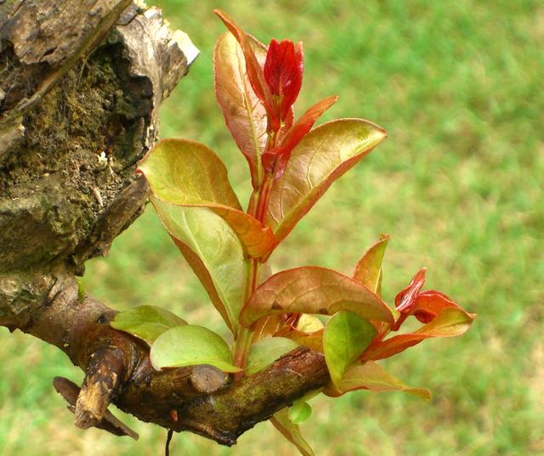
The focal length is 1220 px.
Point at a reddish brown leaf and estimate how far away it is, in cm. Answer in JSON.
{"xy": [313, 296], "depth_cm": 27.7}
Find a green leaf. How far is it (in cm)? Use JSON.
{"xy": [240, 100], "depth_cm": 29.0}
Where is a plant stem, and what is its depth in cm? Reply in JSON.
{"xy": [252, 264], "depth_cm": 29.0}
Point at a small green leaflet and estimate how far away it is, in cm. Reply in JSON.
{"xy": [373, 381], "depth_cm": 28.1}
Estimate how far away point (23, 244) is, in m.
0.296
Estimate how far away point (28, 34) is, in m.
0.279
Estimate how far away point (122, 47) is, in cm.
31.1
